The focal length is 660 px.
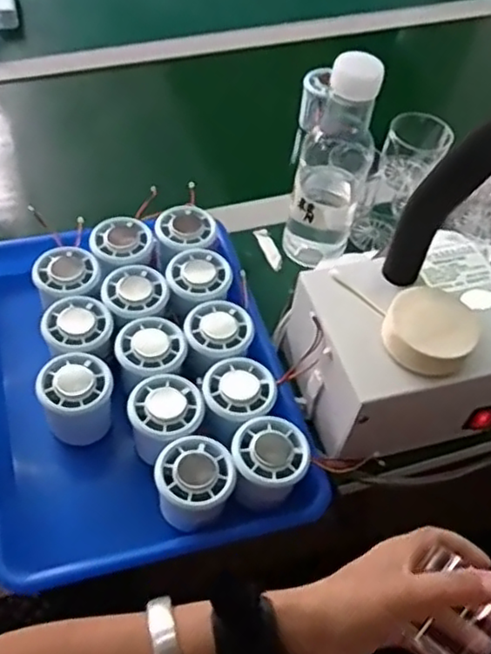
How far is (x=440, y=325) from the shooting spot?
1.545 feet

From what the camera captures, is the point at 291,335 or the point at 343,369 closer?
the point at 343,369

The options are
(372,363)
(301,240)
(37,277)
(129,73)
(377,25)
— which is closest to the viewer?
(372,363)

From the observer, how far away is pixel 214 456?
0.47m

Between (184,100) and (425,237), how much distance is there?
21.92 inches

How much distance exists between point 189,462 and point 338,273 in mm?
188

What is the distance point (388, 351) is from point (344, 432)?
0.232 ft

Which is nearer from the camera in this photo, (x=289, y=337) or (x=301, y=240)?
(x=289, y=337)

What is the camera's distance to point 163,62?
2.931ft

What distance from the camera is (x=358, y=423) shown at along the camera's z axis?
1.573ft

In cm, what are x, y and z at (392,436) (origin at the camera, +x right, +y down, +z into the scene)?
(11.4, 8.5, 51.5)

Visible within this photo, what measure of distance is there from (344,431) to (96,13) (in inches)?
33.12

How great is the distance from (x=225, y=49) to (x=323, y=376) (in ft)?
1.94

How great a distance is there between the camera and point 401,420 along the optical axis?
19.80 inches

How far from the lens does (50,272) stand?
1.858ft

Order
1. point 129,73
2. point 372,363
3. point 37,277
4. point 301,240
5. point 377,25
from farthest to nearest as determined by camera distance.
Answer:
1. point 377,25
2. point 129,73
3. point 301,240
4. point 37,277
5. point 372,363

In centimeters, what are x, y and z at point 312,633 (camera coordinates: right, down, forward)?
(3.6, 16.5, 34.9)

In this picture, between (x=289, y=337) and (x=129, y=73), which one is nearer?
(x=289, y=337)

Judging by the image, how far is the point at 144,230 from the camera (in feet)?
2.00

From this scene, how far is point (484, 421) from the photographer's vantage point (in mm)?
537

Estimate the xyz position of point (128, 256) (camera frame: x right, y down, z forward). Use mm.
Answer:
(-104, -63, 588)

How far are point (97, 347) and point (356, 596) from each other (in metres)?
0.28

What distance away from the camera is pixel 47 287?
0.56 metres
